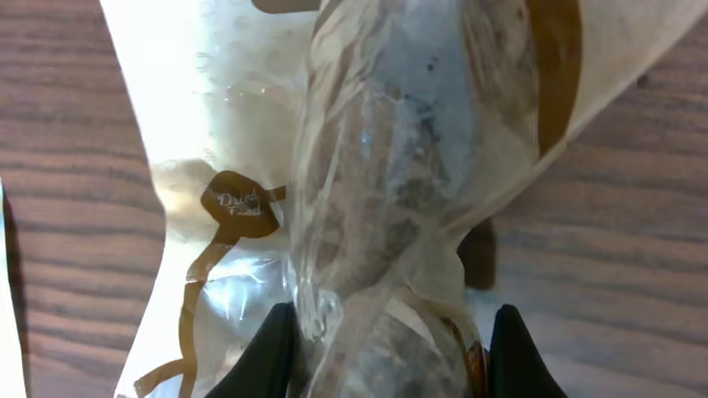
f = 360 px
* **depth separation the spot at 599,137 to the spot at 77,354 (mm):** 36
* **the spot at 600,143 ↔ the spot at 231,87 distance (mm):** 103
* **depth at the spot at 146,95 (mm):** 104
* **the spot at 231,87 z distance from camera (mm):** 101
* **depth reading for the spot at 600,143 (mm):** 97
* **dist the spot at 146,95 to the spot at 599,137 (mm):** 128
